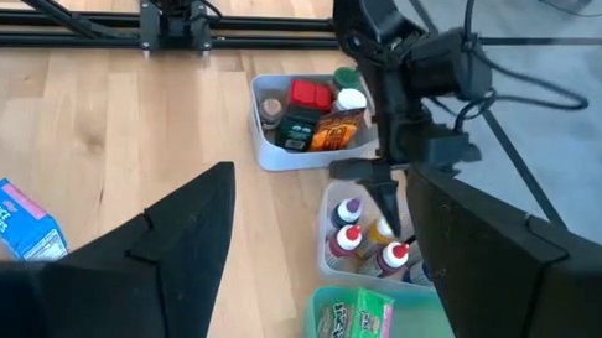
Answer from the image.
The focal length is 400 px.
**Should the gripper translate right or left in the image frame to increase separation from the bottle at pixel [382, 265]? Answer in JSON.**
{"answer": "left"}

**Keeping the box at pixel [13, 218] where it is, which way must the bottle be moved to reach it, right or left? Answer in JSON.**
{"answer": "left"}

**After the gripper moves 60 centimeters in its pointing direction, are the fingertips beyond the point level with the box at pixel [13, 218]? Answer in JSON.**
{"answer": true}

